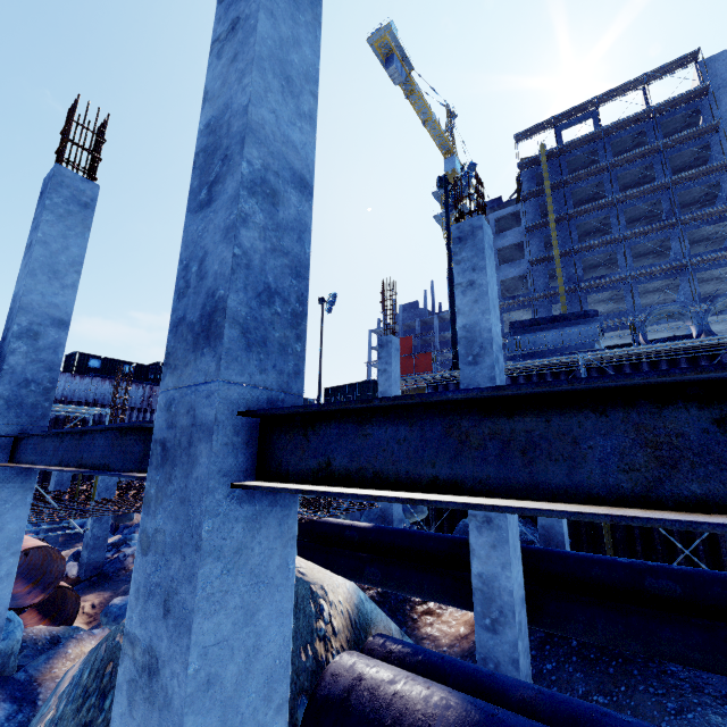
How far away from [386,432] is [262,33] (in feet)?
9.23

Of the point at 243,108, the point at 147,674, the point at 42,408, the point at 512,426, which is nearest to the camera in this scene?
the point at 512,426

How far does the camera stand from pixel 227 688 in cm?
166

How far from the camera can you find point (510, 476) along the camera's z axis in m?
1.21

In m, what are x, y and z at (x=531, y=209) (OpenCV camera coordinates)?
(18.70, -17.18, 40.56)

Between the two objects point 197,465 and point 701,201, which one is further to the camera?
point 701,201

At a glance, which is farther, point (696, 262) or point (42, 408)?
point (696, 262)

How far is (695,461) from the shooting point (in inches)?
37.8

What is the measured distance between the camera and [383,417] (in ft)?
5.08

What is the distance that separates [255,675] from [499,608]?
477cm

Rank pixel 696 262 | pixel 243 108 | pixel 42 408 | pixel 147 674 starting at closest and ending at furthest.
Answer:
pixel 147 674, pixel 243 108, pixel 42 408, pixel 696 262

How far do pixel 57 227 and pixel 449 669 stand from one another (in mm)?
7702

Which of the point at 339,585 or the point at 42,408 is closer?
the point at 339,585

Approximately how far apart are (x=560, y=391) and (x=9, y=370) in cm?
656

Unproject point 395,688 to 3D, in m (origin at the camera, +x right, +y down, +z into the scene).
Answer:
(0.24, 2.42, 2.70)

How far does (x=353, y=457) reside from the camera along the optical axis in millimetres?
1595

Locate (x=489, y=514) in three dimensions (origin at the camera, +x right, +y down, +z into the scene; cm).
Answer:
(195, 233, 563)

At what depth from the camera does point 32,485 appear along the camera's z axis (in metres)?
4.92

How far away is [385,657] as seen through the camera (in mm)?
3742

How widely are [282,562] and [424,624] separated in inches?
366

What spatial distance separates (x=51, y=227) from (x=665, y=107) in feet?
161

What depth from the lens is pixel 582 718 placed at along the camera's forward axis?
9.31ft

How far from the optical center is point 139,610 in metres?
1.83
